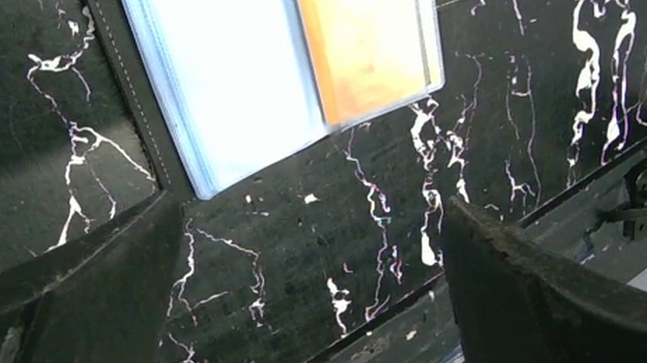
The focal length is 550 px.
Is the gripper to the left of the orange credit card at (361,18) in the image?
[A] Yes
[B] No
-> A
